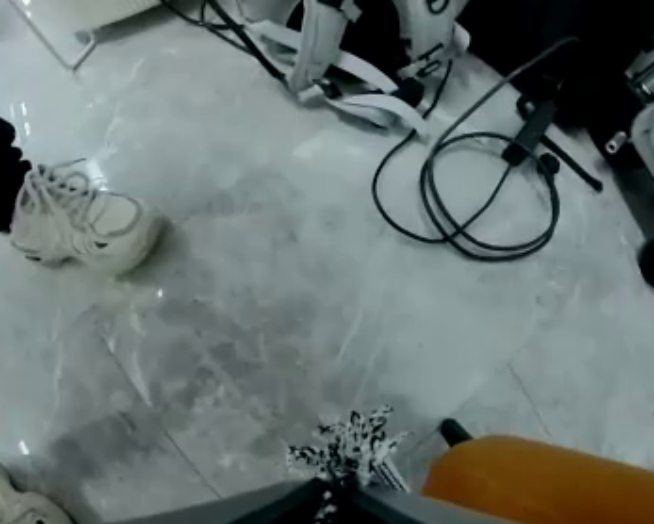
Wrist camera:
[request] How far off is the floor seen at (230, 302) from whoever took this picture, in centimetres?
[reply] 34.5 centimetres
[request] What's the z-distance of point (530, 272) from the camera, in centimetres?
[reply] 37.1 centimetres
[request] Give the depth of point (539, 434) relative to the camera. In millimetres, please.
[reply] 291 millimetres
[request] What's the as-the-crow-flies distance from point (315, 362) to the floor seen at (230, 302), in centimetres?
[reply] 13.0 centimetres
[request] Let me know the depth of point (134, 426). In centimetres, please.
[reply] 28.7 centimetres
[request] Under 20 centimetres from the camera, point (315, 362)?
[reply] No
